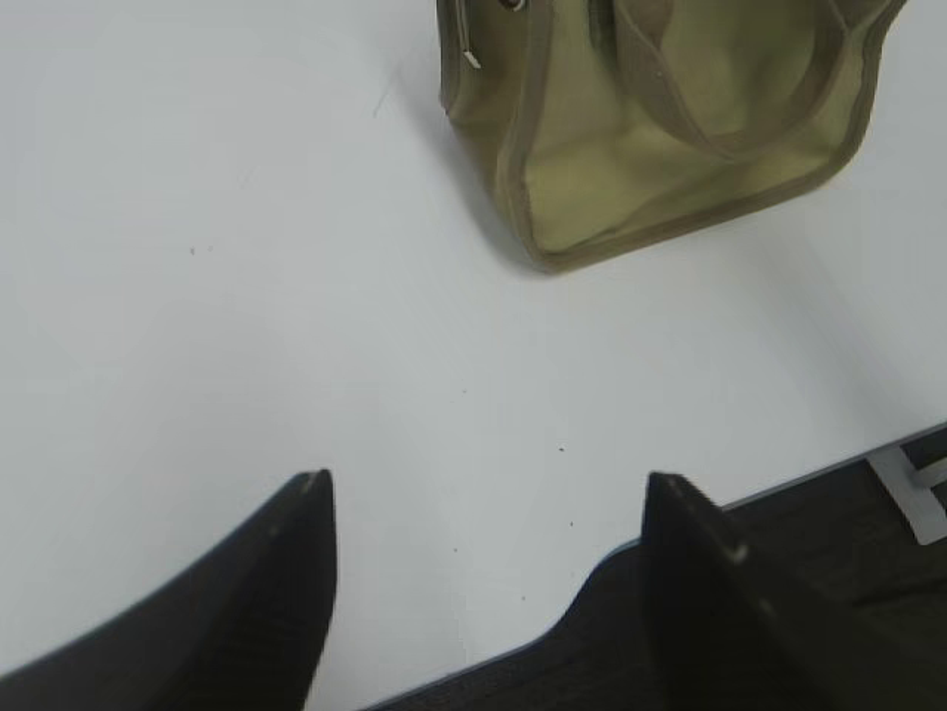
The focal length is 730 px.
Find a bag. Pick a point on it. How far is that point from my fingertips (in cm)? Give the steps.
Where the fingertips would meet: pixel (487, 522), depth ~ 12.0 cm
Bag: pixel (666, 134), depth ~ 38.7 cm
Forward = object depth - fingertip depth = 38.7 - 12.0 = 26.7 cm
Right of the fingertips ~ 10.0 cm
Down from the fingertips ~ -13.6 cm
Distance = sqrt(forward**2 + right**2 + down**2) = sqrt(26.7**2 + 10.0**2 + (-13.6)**2) = 31.6 cm
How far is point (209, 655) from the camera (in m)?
0.070
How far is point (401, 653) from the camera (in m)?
0.318
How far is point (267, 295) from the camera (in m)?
0.411
